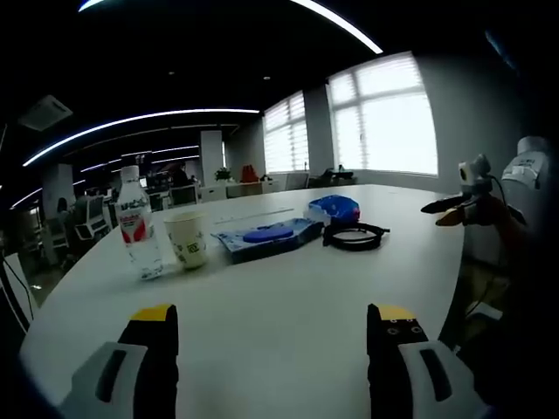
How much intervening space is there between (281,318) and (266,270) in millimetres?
106

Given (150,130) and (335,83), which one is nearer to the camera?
(335,83)

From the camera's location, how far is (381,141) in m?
2.07

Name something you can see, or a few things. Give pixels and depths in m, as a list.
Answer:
- red label (136, 225): 0.226 m

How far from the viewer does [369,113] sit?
6.848 ft

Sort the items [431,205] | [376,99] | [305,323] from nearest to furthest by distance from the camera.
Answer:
[305,323], [431,205], [376,99]

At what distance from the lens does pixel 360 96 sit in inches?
83.75

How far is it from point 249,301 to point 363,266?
17.3cm

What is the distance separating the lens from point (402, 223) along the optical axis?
423 mm

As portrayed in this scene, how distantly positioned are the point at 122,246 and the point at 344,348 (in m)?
0.56

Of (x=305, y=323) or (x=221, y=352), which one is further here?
(x=305, y=323)

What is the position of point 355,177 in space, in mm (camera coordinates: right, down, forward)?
(1195, -625, 2503)

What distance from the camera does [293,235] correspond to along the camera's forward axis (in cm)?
35.7

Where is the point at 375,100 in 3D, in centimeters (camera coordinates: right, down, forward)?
(142.3, -169.8, 192.9)

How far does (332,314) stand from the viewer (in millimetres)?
165

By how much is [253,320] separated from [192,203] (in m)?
2.83

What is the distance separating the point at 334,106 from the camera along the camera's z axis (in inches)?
103.30

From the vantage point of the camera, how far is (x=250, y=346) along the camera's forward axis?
0.435 ft
